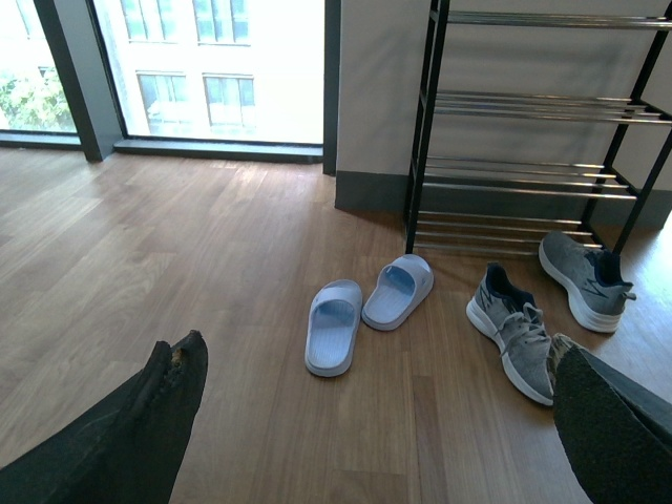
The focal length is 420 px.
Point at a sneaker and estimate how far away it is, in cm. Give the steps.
Location: (589, 273)
Edge pixels: (567, 291), (619, 258)
Size in pixels = √((619 − 567)² + (291 − 258)²) = 62 px
Physical size ≈ 12.2 cm
Distance from the camera = focal length × physical size ÷ size in pixels = 420 × 12.2 ÷ 62 = 82.6 cm
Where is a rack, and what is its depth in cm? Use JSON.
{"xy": [589, 184], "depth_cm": 118.8}
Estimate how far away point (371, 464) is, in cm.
59.7
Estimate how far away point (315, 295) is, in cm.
90.1
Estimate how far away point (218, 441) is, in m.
0.629
